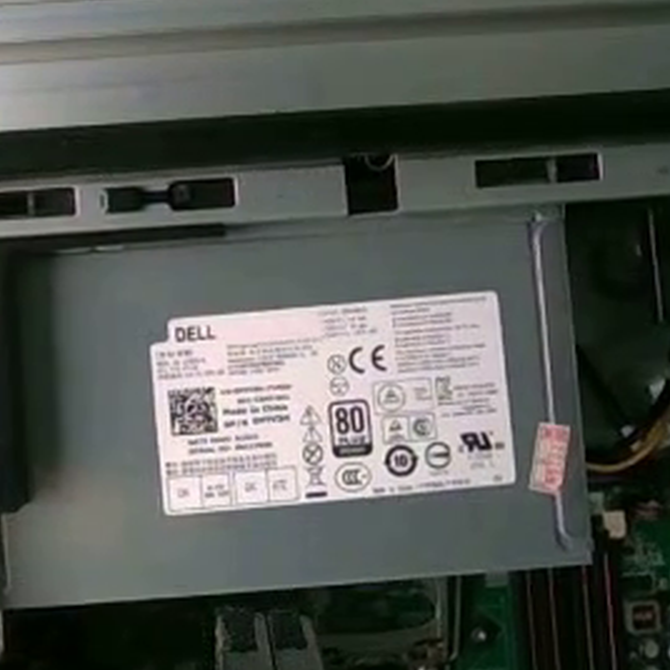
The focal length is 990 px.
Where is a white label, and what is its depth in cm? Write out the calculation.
Pixel: (356, 401)
Endpoints: (155, 418), (506, 388)
Size in pixels = sqrt((506 - 155)^2 + (418 - 388)^2) = 352 px
Physical size ≈ 7.7 cm
Depth = focal length * physical size / size in pixels = 990 * 7.7 / 352 = 21.7 cm
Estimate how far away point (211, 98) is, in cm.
38.2
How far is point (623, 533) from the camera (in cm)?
33.8
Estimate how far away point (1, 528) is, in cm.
21.4
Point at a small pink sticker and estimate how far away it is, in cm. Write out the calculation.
Pixel: (548, 463)
Endpoints: (545, 492), (555, 425)
Size in pixels = sqrt((555 - 545)^2 + (492 - 425)^2) = 68 px
Physical size ≈ 1.5 cm
Depth = focal length * physical size / size in pixels = 990 * 1.5 / 68 = 21.8 cm
